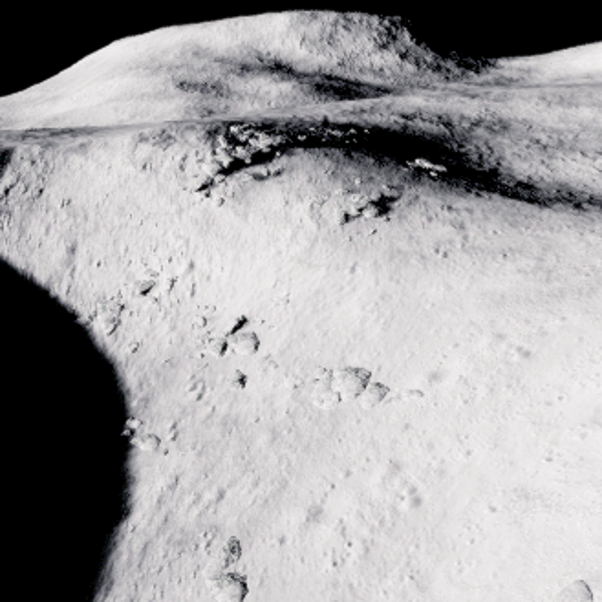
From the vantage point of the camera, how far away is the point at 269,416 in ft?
91.5

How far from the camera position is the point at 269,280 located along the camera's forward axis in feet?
127

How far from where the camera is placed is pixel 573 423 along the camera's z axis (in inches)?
687

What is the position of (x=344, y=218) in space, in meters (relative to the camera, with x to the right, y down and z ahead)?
(3.15, -5.76, 41.46)

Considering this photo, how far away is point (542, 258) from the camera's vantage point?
30694 millimetres

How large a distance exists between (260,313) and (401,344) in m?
10.9

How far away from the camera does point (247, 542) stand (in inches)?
794

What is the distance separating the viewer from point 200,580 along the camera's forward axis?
62.3ft

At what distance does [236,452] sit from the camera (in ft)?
86.0

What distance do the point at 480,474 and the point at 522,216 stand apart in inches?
984

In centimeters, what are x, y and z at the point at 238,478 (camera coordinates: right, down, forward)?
(-257, 745, 2432)

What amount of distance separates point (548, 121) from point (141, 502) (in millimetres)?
73662

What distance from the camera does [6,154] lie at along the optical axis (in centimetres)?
5473

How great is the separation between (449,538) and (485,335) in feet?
39.0

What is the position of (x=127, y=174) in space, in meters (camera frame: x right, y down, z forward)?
(-14.40, -10.45, 49.76)

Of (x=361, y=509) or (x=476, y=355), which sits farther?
(x=476, y=355)

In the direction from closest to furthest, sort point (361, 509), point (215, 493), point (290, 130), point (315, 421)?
point (361, 509) < point (215, 493) < point (315, 421) < point (290, 130)

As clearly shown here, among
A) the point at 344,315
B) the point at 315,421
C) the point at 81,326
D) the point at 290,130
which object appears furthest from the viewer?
the point at 290,130

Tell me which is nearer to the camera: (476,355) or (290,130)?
(476,355)

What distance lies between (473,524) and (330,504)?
5.93 metres

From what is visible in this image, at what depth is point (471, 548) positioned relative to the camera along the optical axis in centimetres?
1515

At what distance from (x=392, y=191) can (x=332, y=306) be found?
14.4m

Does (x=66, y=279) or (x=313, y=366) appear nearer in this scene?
(x=313, y=366)
